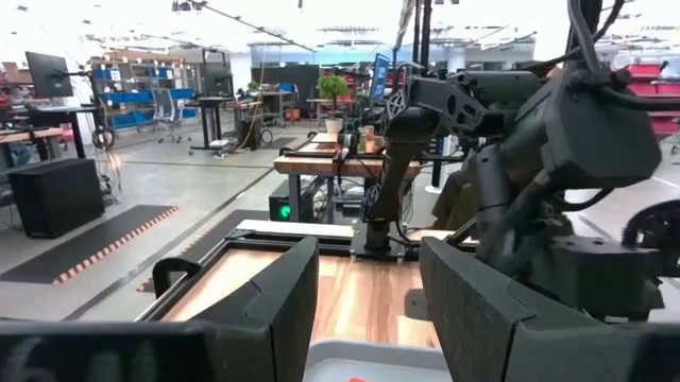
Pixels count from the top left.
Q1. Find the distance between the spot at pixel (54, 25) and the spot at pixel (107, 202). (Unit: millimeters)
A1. 2746 millimeters

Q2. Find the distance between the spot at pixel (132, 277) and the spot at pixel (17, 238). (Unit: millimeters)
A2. 1378 millimeters

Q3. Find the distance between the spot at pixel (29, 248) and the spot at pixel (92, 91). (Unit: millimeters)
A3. 2119 millimeters

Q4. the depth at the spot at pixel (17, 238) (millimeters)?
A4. 2778 millimeters

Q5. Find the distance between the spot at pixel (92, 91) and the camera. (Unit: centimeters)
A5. 392.8 centimeters

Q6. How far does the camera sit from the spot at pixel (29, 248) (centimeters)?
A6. 262.4 centimeters

